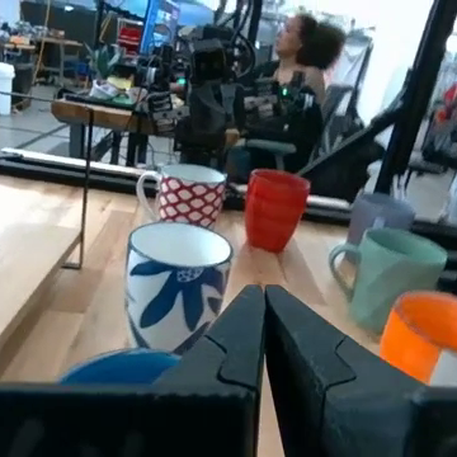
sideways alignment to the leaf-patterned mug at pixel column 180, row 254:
left 5.2 centimeters
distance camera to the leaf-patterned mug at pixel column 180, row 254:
34.6 centimeters
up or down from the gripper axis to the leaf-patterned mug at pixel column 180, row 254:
down
